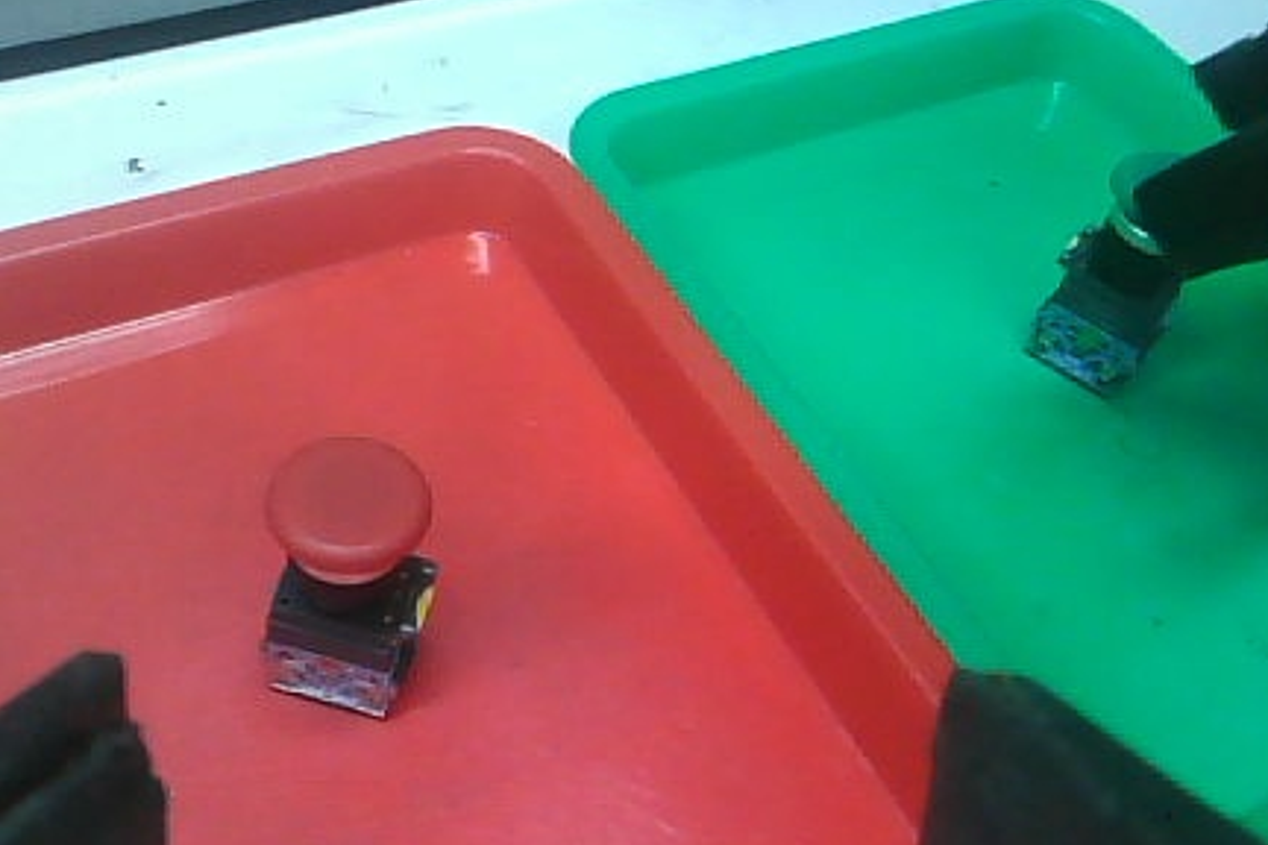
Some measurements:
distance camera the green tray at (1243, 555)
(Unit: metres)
around 0.449 metres
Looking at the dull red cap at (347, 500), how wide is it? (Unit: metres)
around 0.036 metres
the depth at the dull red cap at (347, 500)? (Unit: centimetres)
around 33.0 centimetres
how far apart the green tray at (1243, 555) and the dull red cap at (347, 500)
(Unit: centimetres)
around 28.7 centimetres
